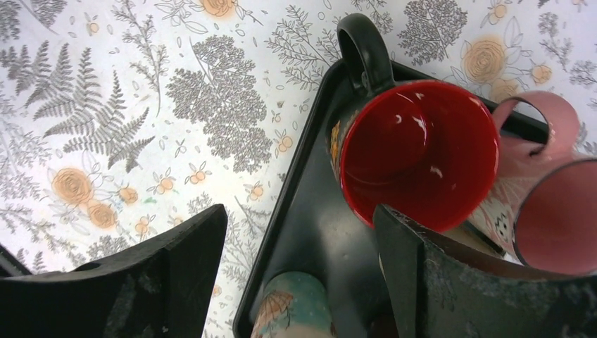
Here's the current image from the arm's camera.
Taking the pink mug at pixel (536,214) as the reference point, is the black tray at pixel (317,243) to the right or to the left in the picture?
left
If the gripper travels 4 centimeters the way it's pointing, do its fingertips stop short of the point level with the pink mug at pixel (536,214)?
Yes
